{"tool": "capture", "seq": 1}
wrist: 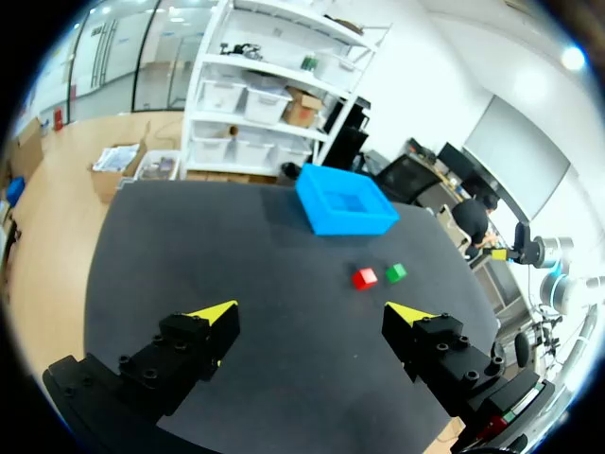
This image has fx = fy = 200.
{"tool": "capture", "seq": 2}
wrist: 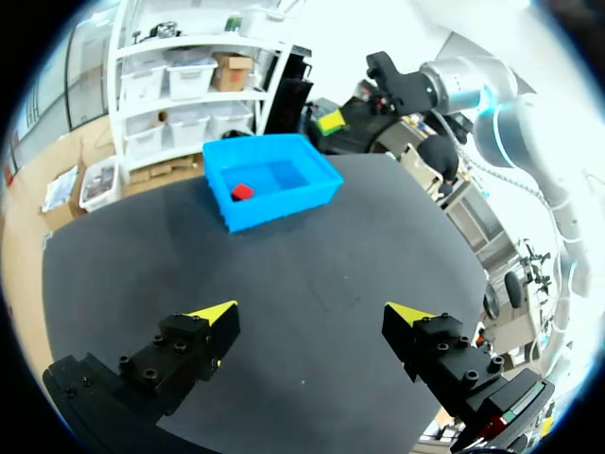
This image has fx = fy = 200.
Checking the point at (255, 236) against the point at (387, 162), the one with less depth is the point at (255, 236).
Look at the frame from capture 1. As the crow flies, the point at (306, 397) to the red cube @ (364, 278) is 226 millimeters.
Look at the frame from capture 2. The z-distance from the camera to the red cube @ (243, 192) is 319 millimeters.
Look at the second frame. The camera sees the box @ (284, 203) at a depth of 323 millimeters.
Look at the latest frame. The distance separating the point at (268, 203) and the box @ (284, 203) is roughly 33 millimeters.
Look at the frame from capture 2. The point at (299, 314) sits 267 millimeters from the camera.
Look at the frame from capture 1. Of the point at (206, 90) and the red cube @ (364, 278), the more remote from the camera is the point at (206, 90).
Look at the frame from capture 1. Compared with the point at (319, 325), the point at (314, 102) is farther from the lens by 925 millimeters.
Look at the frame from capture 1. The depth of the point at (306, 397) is 193 millimeters.
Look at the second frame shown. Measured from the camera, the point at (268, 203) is 298 millimeters away.
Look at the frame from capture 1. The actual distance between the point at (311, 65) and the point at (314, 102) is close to 319 millimeters.
